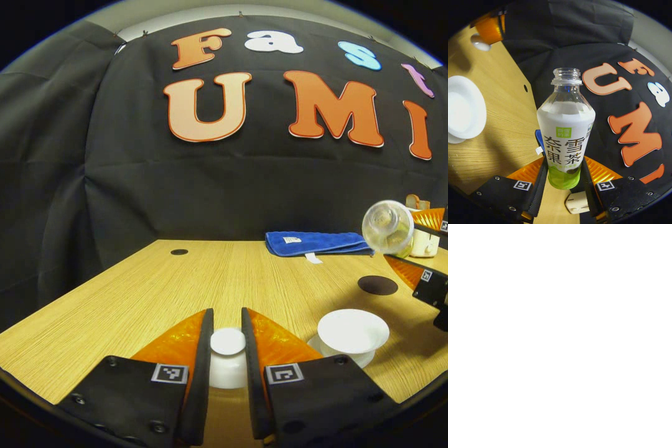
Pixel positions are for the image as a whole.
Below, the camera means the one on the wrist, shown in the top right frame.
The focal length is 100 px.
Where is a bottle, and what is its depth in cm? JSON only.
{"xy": [565, 130], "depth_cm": 7.9}
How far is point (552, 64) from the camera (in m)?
0.622
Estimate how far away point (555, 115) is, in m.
0.078
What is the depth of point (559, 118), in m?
0.076
